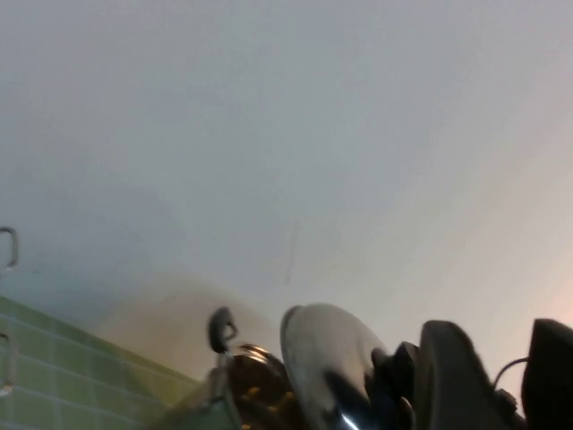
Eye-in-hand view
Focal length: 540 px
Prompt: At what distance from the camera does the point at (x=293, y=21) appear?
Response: 43.9 centimetres

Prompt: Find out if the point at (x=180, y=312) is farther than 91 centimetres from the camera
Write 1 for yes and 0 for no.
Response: 0

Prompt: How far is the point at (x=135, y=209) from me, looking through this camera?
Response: 50.8 centimetres

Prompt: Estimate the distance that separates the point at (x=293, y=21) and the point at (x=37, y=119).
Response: 22.3 centimetres

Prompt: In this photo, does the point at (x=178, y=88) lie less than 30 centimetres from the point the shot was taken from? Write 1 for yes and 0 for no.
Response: 0

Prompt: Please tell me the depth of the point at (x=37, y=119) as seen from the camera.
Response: 44.6 centimetres

